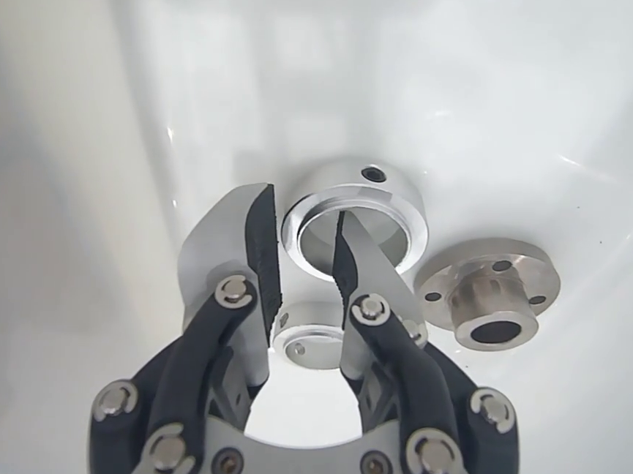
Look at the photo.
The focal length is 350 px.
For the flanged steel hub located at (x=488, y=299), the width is 4.4 cm.
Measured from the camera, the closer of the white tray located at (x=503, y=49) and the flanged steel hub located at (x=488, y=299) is the white tray.
